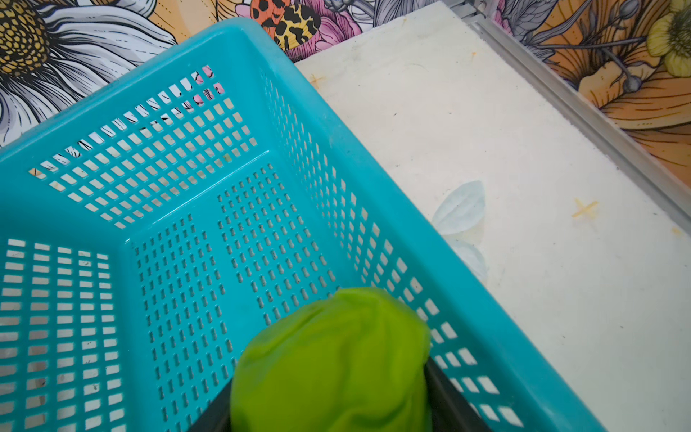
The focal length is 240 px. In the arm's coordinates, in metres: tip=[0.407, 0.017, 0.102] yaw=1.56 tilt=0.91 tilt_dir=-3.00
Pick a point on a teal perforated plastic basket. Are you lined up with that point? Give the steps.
Teal perforated plastic basket: at (198, 201)
Going straight down, the gripper lands at: (365, 354)
Gap right in the image ≈ -0.170 m
Gap up in the image ≈ 0.134 m
Image right, in the arm's axes = (cos(yaw), sin(yaw)) = (cos(1.56), sin(1.56)) = (0.011, 1.000)
Image up, in the arm's axes = (-sin(yaw), cos(yaw)) = (-1.000, 0.011)
Move = gap right · image right + gap up · image up = -0.170 · (0.011, 1.000) + 0.134 · (-1.000, 0.011) = (-0.136, -0.169) m
Goal = tip + move = (0.407, 0.017) + (-0.136, -0.169) = (0.271, -0.152) m
Length of the move = √((-0.136)² + (-0.169)²) = 0.217 m
Lined up (within 0.02 m)? 0.217 ≥ 0.02, so no
